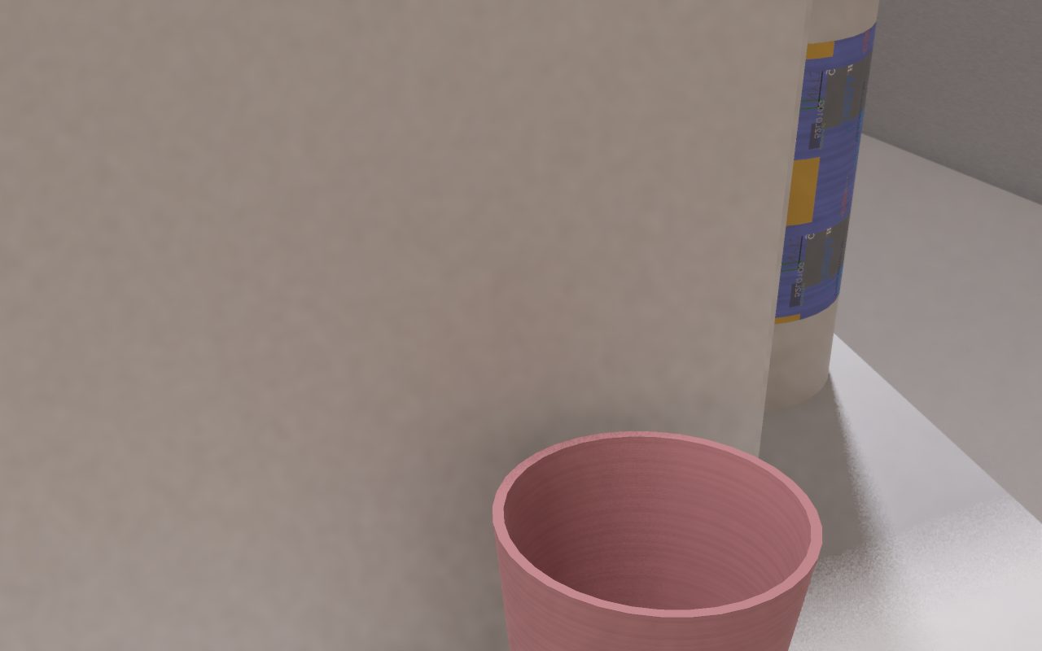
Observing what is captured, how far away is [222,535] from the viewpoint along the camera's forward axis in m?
0.486

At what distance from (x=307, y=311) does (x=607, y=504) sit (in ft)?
0.366

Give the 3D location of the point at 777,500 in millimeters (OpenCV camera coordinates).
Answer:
(72, 49, 499)

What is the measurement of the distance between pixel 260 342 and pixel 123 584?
0.248ft

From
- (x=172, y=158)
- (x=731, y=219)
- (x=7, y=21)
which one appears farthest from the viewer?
(x=731, y=219)

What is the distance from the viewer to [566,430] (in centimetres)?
53.7

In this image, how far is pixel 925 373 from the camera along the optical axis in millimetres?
2682

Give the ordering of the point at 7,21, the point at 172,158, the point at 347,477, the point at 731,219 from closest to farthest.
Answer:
the point at 7,21 → the point at 172,158 → the point at 347,477 → the point at 731,219

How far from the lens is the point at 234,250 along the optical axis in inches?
17.71

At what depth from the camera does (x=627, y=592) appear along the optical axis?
1.743ft

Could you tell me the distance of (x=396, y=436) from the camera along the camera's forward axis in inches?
19.81

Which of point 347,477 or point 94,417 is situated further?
point 347,477

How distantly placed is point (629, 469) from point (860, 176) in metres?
2.914

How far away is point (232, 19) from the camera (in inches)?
16.64

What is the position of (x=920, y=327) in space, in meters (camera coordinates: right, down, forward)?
(0.631, 0.003, 2.814)

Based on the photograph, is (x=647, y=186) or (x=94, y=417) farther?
(x=647, y=186)

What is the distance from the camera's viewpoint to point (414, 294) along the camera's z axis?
1.592ft

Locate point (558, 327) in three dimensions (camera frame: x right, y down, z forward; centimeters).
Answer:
(1.1, 0.1, 51.8)

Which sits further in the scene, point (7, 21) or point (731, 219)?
point (731, 219)

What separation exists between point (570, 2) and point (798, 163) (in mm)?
218

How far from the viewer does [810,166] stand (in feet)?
2.201

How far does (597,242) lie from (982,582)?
209 mm

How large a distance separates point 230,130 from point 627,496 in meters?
0.165
